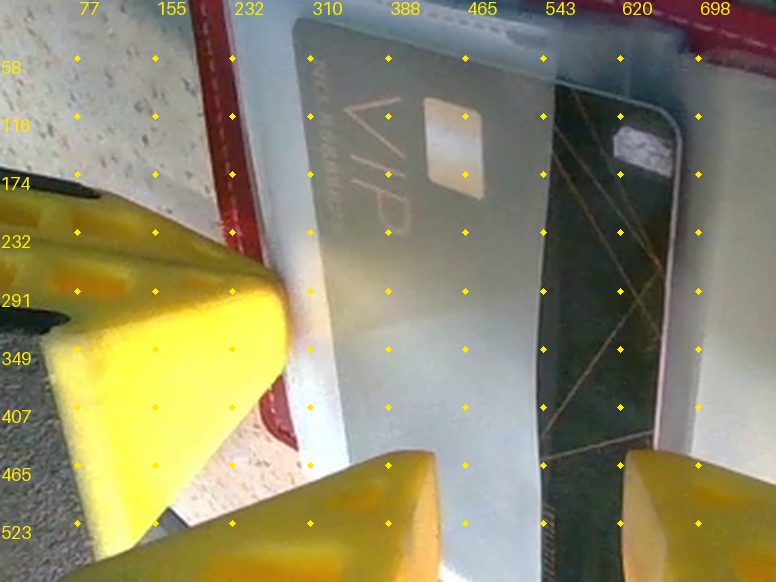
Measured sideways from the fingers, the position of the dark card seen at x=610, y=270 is 0.8 cm right.
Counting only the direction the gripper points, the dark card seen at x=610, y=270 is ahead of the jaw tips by 1.2 cm.
